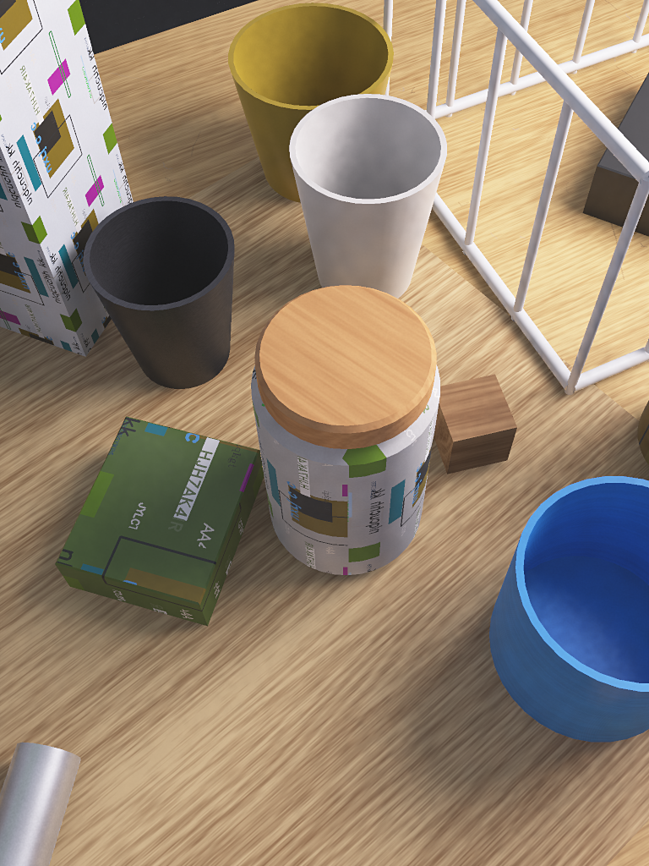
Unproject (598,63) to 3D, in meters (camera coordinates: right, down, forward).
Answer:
(0.183, -0.247, 0.621)

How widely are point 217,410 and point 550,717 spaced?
8.76 inches

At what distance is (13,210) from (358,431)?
7.92 inches

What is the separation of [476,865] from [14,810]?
18.4 centimetres

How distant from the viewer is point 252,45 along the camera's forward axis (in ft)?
1.74

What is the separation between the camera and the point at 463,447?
1.460 feet

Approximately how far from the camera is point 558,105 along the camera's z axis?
605mm

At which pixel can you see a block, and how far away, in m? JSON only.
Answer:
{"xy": [473, 424], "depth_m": 0.442}

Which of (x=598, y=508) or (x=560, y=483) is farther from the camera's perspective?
(x=560, y=483)

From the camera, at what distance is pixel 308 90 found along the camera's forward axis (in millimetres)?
571

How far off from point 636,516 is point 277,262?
0.835 feet

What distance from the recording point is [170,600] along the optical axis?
1.345 ft

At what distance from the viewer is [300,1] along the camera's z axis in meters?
0.67

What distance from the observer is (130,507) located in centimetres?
42.7

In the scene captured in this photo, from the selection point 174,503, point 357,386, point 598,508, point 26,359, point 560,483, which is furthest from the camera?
point 26,359

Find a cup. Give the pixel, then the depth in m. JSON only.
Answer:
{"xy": [302, 73], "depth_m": 0.562}

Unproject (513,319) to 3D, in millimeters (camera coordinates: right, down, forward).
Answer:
(104, -62, 510)

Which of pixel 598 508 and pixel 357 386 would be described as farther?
pixel 598 508

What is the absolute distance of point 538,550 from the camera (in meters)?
0.42
